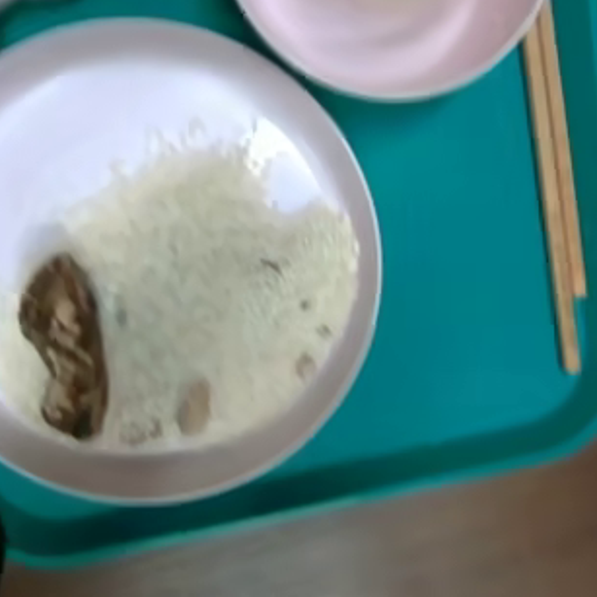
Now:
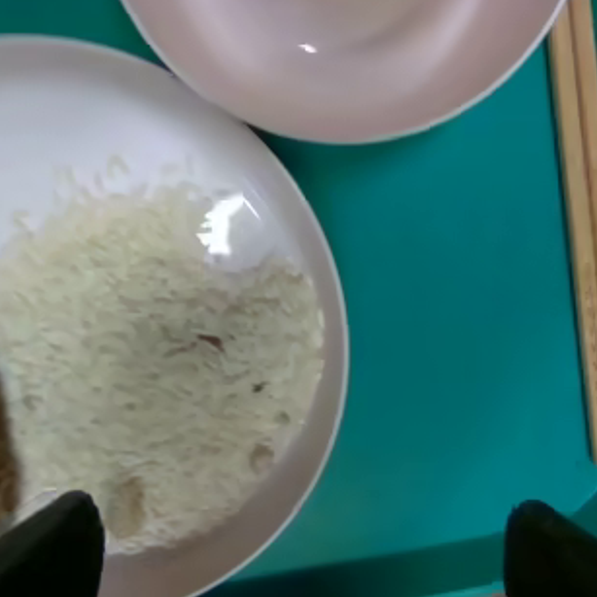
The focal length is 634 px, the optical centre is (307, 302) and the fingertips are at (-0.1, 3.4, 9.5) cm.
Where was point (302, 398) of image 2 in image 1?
[340, 314]
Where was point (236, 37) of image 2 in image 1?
[288, 21]
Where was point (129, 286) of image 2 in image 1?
[207, 220]
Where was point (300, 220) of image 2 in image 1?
[343, 168]
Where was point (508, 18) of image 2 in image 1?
[497, 18]
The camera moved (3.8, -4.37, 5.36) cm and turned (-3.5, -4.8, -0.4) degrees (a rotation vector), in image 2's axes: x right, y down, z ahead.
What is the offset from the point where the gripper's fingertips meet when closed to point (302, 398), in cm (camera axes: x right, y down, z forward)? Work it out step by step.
In image 1: (340, 314)
Lens distortion: small
Without the rotation = (340, 314) rotated by (3.5, 4.8, 0.4) degrees = (394, 276)
Shift in y = 276 - 398 = -122 px
Pixels from centre = 276 - 302 = -26 px
Depth = (focal length · move down - pixels from centre · move ahead) / shift = (634 · (-4.37) - (-26) · 5.36) / (-122) = (-2770.58 - (-139.36)) / (-122) = -2631.22 / (-122) = 21.6 cm
Right of the camera = (x - centre x) · depth / focal length = (302 - 307) · 21.6 / 634 = -0.2 cm
Down from the camera = (y - centre y) · depth / focal length = (398 - 302) · 21.6 / 634 = 3.3 cm
From the fingertips = (right, down, depth) - fingertips = (-0.2, 3.3, 21.6) - (-0.1, 3.4, 9.5) = (-0.1, -0.1, 12.1) cm
Between the fingers? no
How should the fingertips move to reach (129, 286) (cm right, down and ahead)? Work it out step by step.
In image 1: (207, 220)
Lens distortion: small
Without the rotation = (207, 220) rotated by (3.5, 4.8, 0.4) degrees = (261, 181)
Shift in x = 261 - 129 = 132 px
Pixels from centre = 261 - 307 = -46 px
Depth = (focal length · move right - pixels from centre · move ahead) / shift = (634 · 3.8 - (-46) · 5.36) / 132 = (2409.2 - (-246.56)) / 132 = 2655.76 / 132 = 20.1 cm
Right of the camera = (x - centre x) · depth / focal length = (129 - 307) · 20.1 / 634 = -5.6 cm
Down from the camera = (y - centre y) · depth / focal length = (286 - 302) · 20.1 / 634 = -0.5 cm
From the fingertips = (right, down, depth) - fingertips = (-5.6, -0.5, 20.1) - (-0.1, 3.4, 9.5) = (-5.5, -3.9, 10.6) cm
Between the fingers? no
